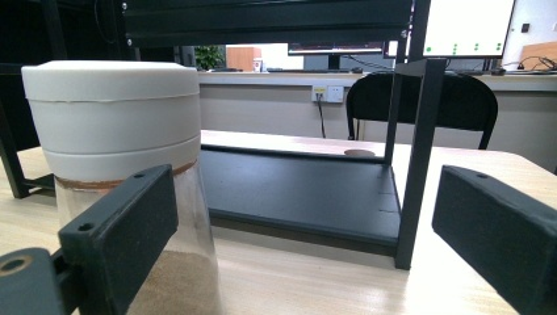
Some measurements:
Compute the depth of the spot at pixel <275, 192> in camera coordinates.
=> 35.6 centimetres, roughly.
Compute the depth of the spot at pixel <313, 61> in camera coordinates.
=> 200.9 centimetres, roughly.
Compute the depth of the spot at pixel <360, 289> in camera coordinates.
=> 22.3 centimetres, roughly.
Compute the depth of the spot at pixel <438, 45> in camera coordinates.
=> 160.1 centimetres, roughly.
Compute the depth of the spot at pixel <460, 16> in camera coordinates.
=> 152.5 centimetres, roughly.
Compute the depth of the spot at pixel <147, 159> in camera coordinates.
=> 11.7 centimetres, roughly.
